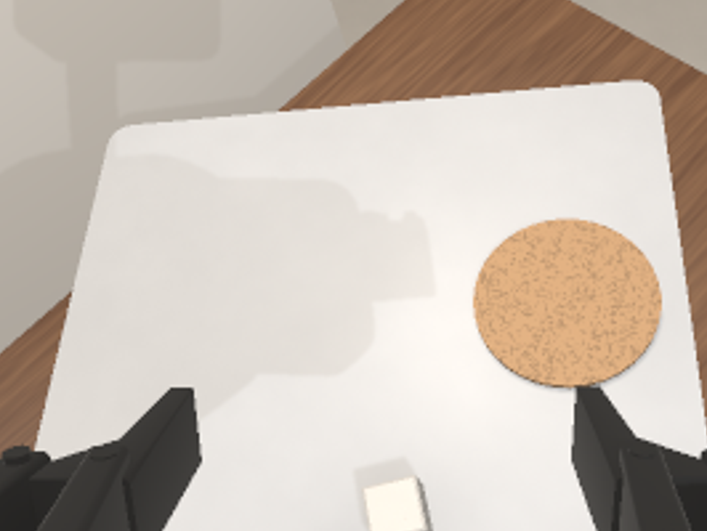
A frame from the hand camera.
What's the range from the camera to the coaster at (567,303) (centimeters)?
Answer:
41.3 cm
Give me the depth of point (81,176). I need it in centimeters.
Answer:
77.9 cm
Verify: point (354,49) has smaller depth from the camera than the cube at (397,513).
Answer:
no
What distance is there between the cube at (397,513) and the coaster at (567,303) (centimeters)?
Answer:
15.0 cm
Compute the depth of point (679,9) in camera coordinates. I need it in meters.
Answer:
1.371 m
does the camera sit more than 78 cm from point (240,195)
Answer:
no
